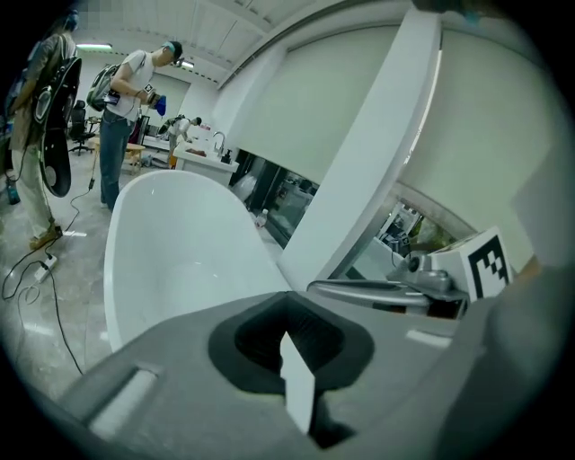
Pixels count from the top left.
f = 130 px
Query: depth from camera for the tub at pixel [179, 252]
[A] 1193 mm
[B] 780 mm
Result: B
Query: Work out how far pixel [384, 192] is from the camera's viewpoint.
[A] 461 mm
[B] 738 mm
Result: A
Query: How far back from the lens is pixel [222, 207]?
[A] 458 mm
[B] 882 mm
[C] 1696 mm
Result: B
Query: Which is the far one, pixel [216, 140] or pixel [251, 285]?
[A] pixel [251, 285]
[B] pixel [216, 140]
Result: B
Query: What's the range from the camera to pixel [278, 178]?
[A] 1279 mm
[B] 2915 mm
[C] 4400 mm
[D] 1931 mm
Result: A
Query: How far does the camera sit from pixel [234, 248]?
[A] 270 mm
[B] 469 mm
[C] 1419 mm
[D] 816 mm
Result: D
